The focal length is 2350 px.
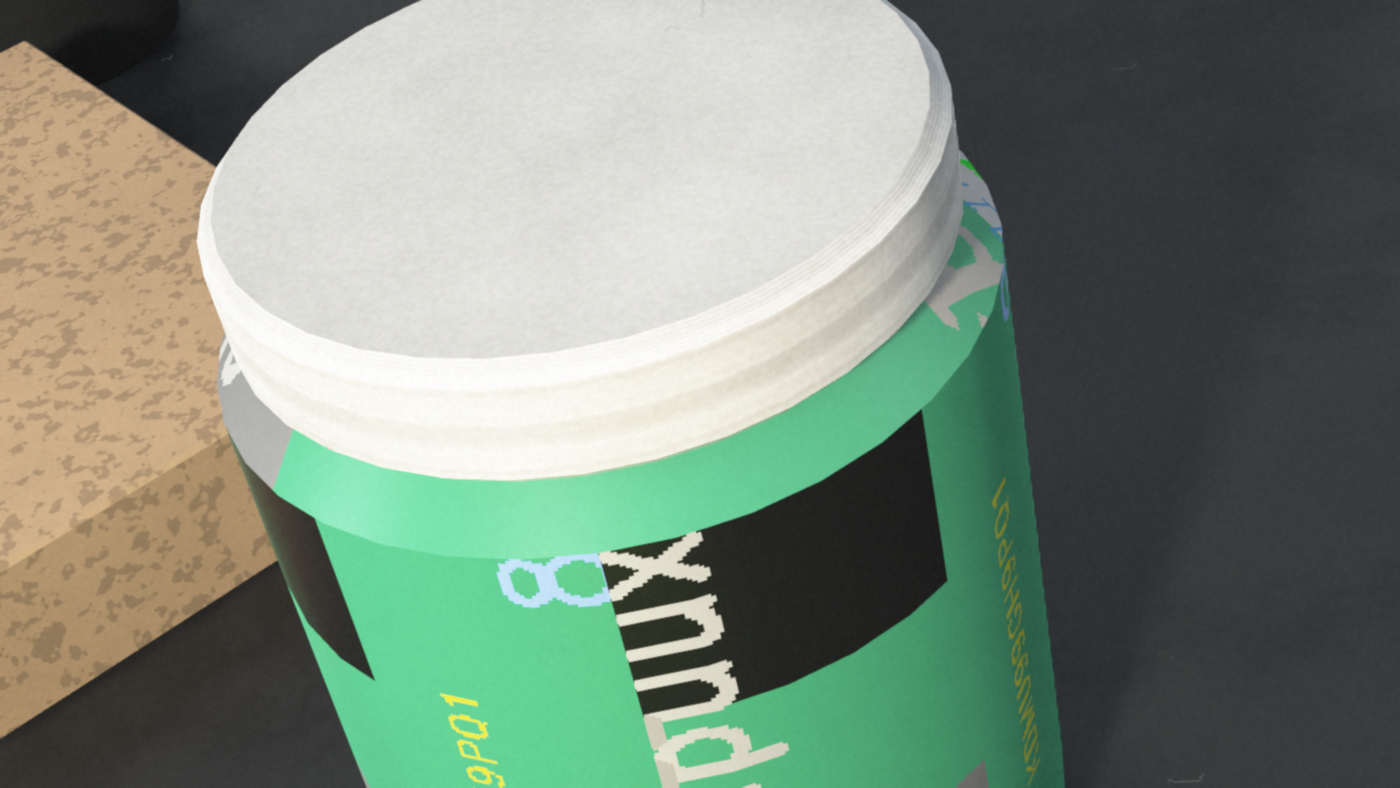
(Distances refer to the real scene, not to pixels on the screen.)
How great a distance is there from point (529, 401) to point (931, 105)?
0.053 meters

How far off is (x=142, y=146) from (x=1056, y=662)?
0.195 metres

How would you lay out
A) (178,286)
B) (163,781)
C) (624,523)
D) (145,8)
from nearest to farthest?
(624,523), (163,781), (178,286), (145,8)

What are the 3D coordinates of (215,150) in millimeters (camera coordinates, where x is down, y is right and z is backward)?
(-49, -97, -470)

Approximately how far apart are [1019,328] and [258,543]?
126 millimetres

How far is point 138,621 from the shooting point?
0.354 meters

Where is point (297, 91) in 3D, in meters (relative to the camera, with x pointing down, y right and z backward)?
(-0.033, -0.044, -0.259)

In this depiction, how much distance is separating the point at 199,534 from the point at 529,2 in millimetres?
124

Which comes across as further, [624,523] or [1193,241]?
[1193,241]

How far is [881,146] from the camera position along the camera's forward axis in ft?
0.754

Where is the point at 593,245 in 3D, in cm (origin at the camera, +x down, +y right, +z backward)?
(-1.4, -1.0, -22.5)

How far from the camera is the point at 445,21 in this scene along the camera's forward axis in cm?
26.5

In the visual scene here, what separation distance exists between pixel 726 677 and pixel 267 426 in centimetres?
5.3

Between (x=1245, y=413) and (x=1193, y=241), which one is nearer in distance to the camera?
(x=1245, y=413)

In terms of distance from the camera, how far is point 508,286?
22.3cm

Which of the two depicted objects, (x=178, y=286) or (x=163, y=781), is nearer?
(x=163, y=781)

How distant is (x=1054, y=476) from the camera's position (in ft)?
1.153

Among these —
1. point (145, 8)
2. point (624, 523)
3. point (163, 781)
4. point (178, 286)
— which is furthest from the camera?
point (145, 8)

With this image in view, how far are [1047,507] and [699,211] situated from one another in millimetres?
135

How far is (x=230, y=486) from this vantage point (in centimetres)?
35.5

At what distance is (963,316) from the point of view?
0.777 feet

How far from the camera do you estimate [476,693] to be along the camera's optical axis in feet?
0.779

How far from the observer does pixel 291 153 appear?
0.249m
